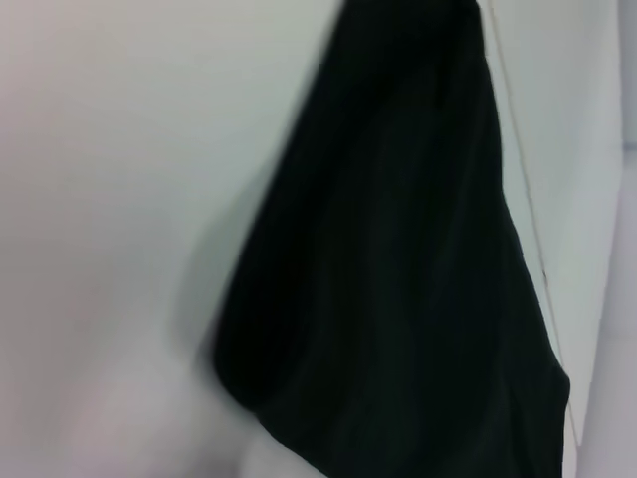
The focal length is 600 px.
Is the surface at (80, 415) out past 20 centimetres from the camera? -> Nope.
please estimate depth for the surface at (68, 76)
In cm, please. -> 12.5 centimetres.
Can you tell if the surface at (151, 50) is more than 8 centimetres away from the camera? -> Yep.
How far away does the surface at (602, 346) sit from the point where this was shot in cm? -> 95.2 centimetres.
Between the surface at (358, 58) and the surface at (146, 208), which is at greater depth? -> The surface at (358, 58).
